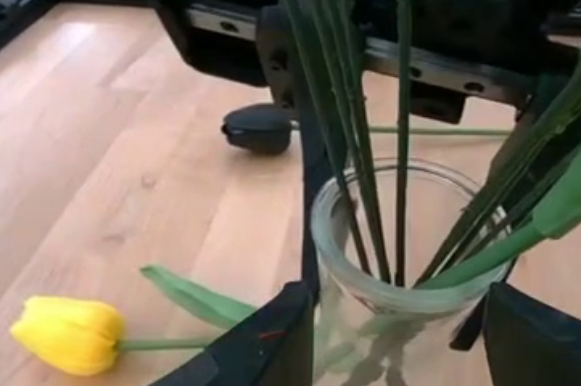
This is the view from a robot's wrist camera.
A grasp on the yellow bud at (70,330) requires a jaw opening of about 1.6 inches.
